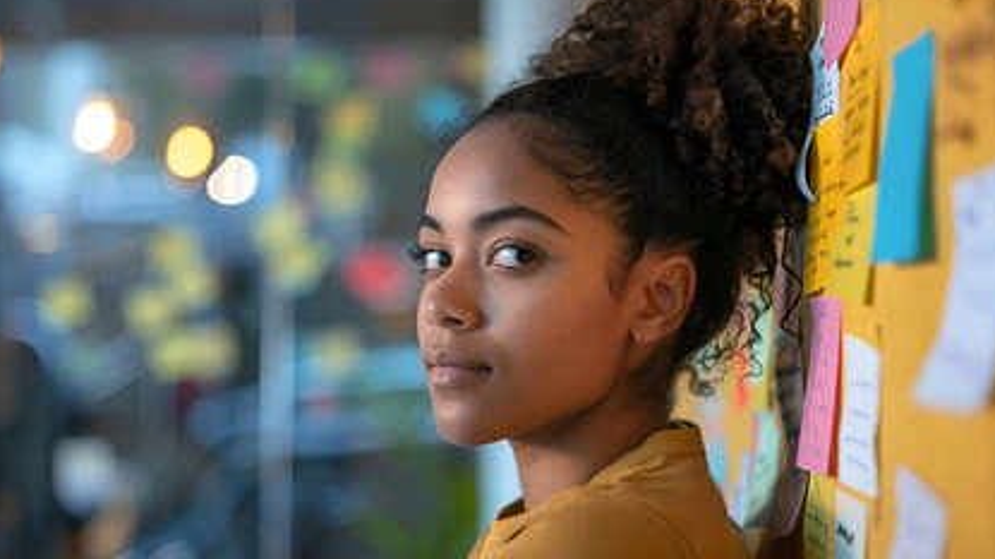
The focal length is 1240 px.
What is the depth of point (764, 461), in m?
1.178
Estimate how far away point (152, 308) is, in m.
3.814
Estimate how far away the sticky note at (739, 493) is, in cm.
132.9
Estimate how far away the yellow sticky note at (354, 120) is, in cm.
383.6
